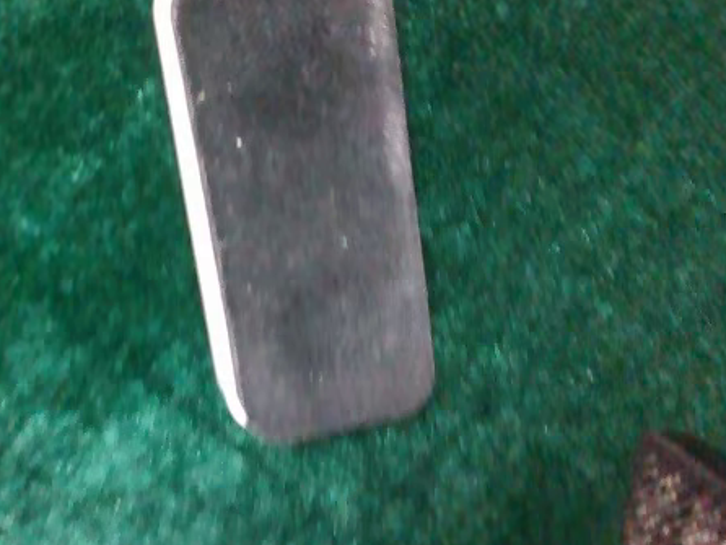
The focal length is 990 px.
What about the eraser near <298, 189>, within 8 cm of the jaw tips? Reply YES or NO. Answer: NO
